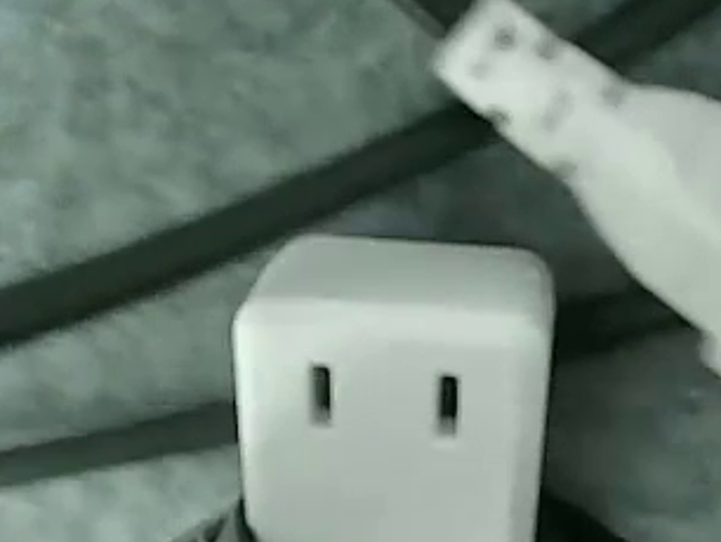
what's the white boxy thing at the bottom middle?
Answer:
a power outlet socket
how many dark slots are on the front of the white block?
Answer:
there are two slots.
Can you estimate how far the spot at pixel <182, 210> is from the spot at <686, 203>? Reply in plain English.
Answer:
Measured point to point, the spot at <686, 203> and the spot at pixel <182, 210> are 0.055m apart.
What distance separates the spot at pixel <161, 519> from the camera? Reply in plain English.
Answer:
Seen from the camera, the spot at pixel <161, 519> lies at a depth of 0.125m.
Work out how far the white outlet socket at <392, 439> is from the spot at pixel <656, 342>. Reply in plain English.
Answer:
The Euclidean distance from the white outlet socket at <392, 439> to the spot at pixel <656, 342> measures 0.030m.
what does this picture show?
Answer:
a close-up of a white power outlet block with a blurry white connector at the upper right and dark cables running across a mottled grey-green surface.
